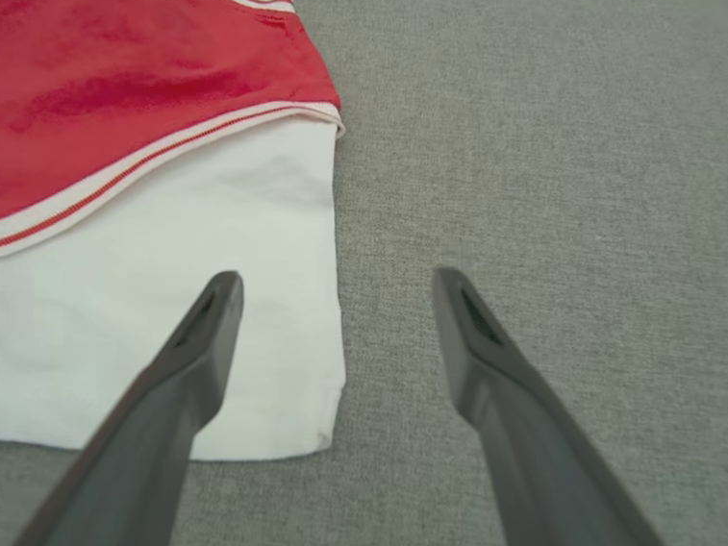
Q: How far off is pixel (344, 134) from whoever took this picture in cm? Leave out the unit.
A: 19.8
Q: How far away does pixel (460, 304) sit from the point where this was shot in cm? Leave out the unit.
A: 9.4
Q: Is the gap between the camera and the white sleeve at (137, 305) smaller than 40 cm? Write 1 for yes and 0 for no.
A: 1
